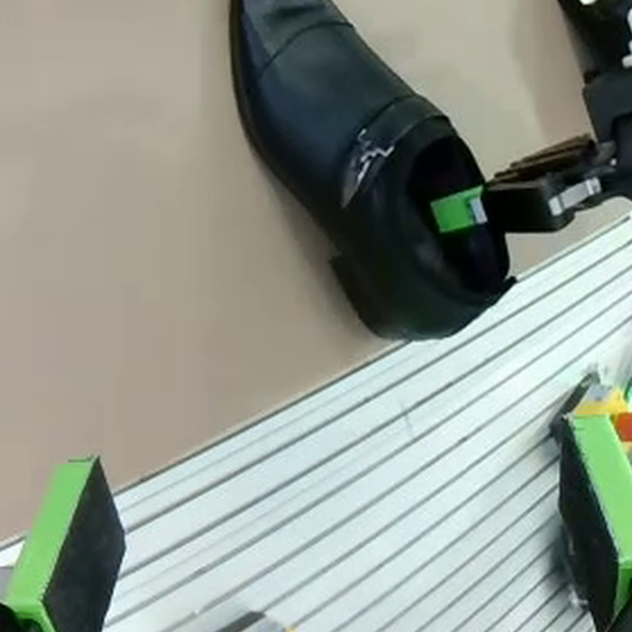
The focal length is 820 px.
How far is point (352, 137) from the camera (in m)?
0.488
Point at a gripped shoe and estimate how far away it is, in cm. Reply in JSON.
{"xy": [345, 155], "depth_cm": 48.8}
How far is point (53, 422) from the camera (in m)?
0.418
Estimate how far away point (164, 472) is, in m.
0.604
